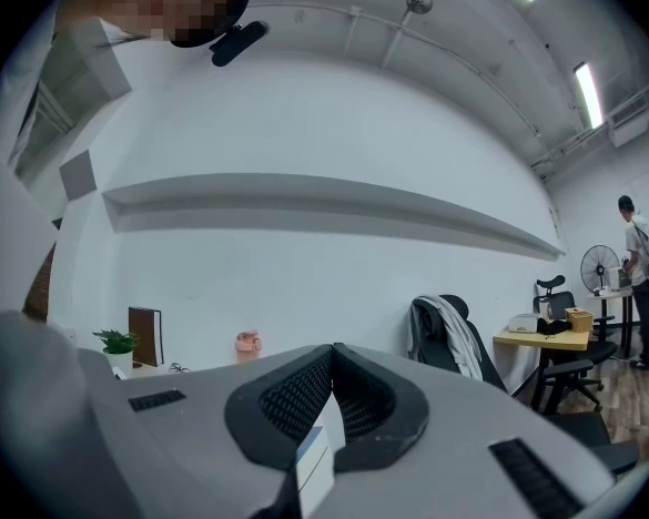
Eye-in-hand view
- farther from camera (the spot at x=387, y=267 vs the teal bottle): not in view
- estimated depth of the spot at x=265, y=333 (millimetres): 573
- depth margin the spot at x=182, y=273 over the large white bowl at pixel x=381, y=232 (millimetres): not in view
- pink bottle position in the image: x=249, y=346
